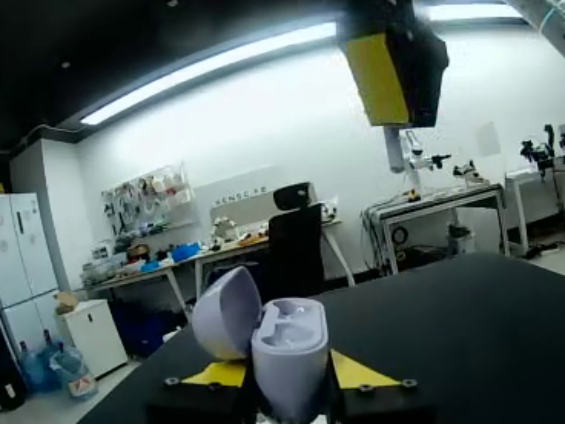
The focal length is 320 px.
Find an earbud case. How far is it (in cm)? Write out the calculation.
Pixel: (283, 338)
Opposite edges: (217, 281), (320, 383)
Size in pixels = √((320 − 217)² + (383 − 281)²) = 145 px
Actual size ≈ 4.6 cm
Depth = focal length × actual size ÷ size in pixels = 320 × 4.6 ÷ 145 = 10.2 cm
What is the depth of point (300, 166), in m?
3.083
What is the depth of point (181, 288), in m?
3.063
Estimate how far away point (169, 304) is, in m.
3.086
